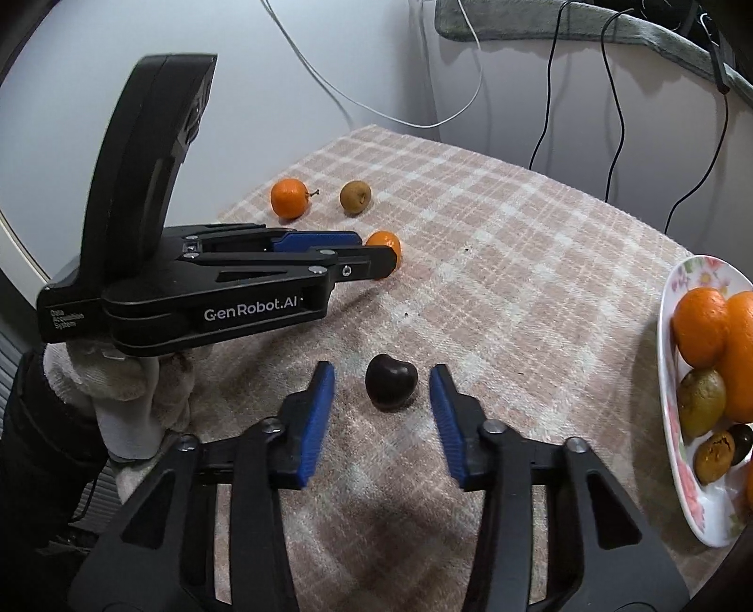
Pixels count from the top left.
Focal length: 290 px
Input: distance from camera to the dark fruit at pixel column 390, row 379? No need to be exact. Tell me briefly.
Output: About 121 mm.
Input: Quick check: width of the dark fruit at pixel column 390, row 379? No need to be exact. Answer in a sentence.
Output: I'd say 22 mm.
